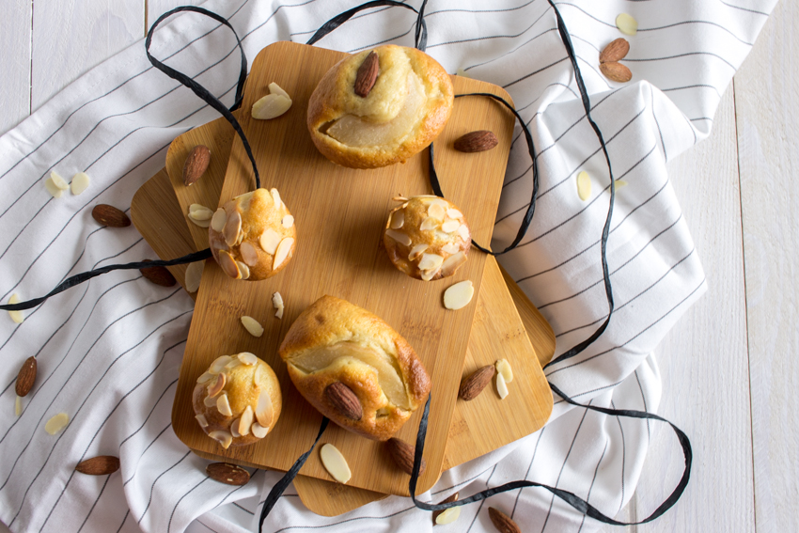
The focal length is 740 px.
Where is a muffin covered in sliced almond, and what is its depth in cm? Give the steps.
Position in the image: (237, 399)
Endpoints: (222, 446), (252, 353)
Size in pixels = √((252 - 222)² + (446 - 353)²) = 98 px
Actual size ≈ 5.0 cm
Distance = focal length · actual size / size in pixels = 740 · 5.0 / 98 = 37.8 cm
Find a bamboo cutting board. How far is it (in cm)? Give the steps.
Position in the image: (328, 197)
Endpoints: (283, 468), (339, 54)
Size in pixels = √((339 - 283)² + (468 - 54)²) = 418 px
Actual size ≈ 23.0 cm
Distance = focal length · actual size / size in pixels = 740 · 23.0 / 418 = 40.7 cm
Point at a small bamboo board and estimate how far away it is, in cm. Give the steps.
Position in the image: (344, 276)
Endpoints: (303, 472), (340, 54)
Size in pixels = √((340 - 303)² + (472 - 54)²) = 420 px
Actual size ≈ 22.9 cm
Distance = focal length · actual size / size in pixels = 740 · 22.9 / 420 = 40.3 cm
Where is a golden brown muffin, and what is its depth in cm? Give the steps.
Position in the image: (353, 368)
Endpoints: (297, 319), (410, 415)
Size in pixels = √((410 - 297)² + (415 - 319)²) = 148 px
Actual size ≈ 7.5 cm
Distance = focal length · actual size / size in pixels = 740 · 7.5 / 148 = 37.5 cm
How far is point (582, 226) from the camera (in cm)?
41.4
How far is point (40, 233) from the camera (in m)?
0.434
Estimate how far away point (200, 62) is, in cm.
44.7
